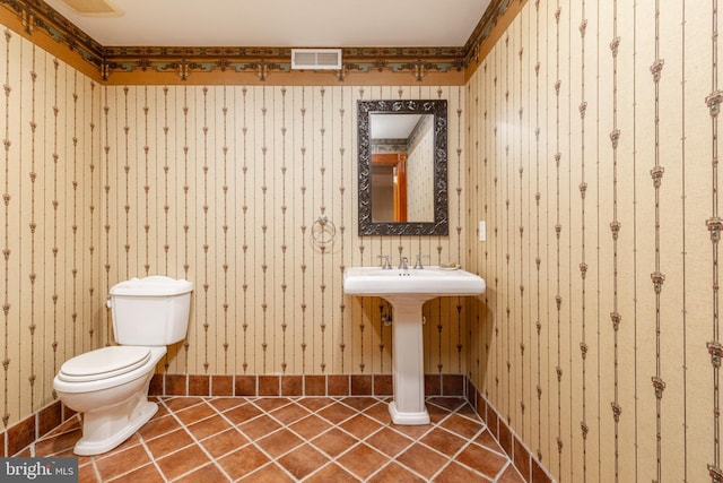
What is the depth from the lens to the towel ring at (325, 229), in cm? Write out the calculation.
Opposite edges: (323, 214), (323, 248)
Real span parallel to the image plane: about 23.4 cm
Span in the image = 248 - 214 = 34 px
Focal length: about 350 px
Depth = focal length * real span / span in the image = 350 * 23.4 / 34 = 240.9 cm
